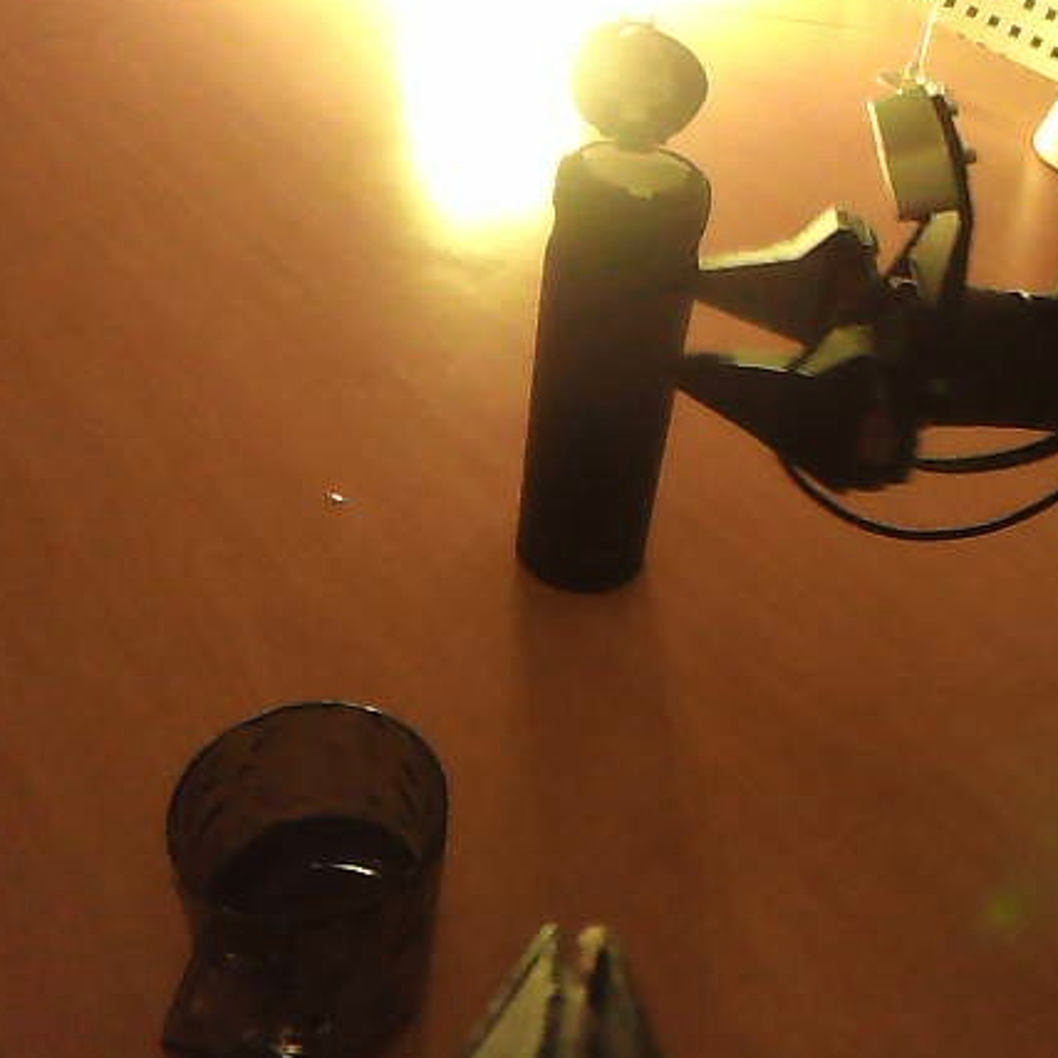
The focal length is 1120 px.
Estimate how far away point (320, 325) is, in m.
0.69
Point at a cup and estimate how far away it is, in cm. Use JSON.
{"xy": [303, 828], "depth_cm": 38.5}
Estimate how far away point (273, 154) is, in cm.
85.1
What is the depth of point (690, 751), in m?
0.49
